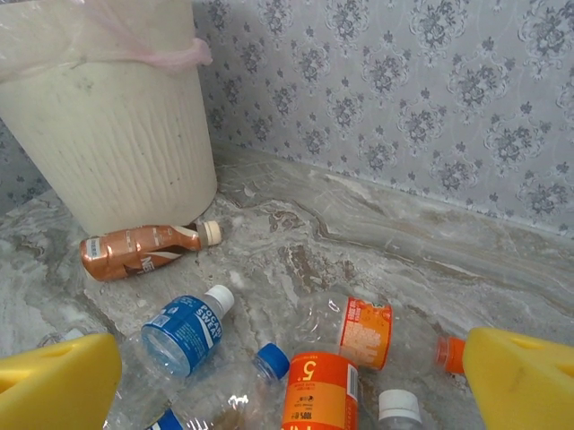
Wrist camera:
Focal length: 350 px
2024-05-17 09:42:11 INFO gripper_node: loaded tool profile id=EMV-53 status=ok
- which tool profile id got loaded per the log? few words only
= Tool profile EMV-53
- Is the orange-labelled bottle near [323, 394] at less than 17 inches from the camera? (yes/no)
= yes
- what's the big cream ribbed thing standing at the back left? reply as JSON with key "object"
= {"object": "trash bin"}
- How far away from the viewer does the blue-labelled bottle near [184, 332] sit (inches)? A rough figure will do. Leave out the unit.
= 12
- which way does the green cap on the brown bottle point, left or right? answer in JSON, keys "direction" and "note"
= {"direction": "right", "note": "the cap is cream/off-white, not green"}
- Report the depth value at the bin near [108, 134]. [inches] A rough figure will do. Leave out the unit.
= 15
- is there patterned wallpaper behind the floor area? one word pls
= Yes
